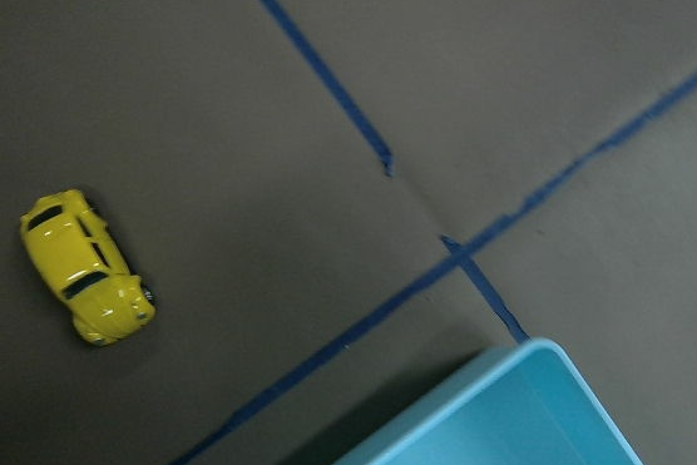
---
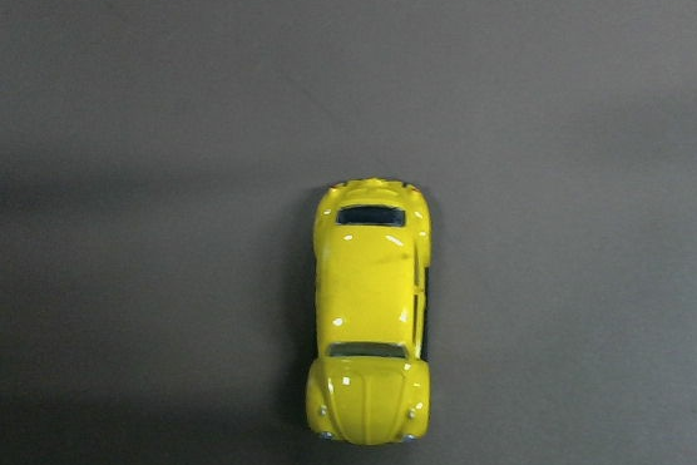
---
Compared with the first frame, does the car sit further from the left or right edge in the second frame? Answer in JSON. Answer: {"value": "left"}
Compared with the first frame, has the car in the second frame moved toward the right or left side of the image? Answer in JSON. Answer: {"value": "right"}
